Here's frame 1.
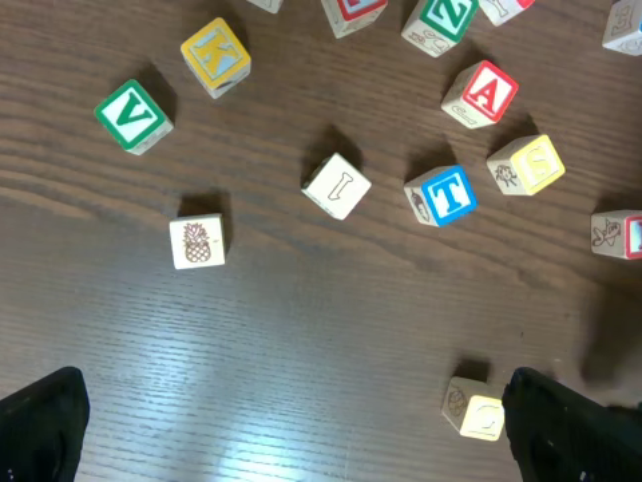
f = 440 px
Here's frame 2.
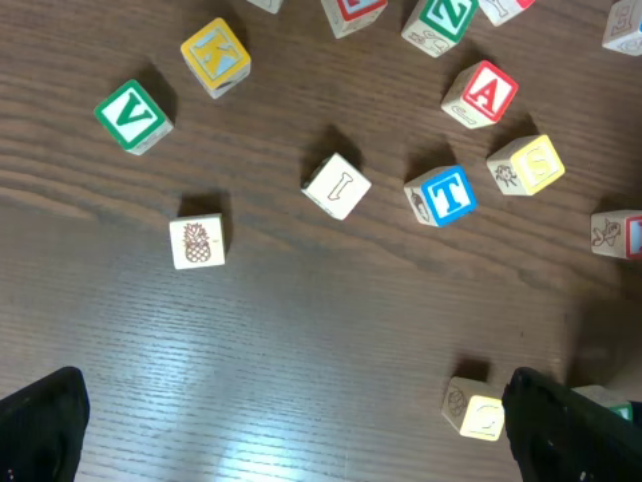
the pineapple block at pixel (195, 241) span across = 33 mm.
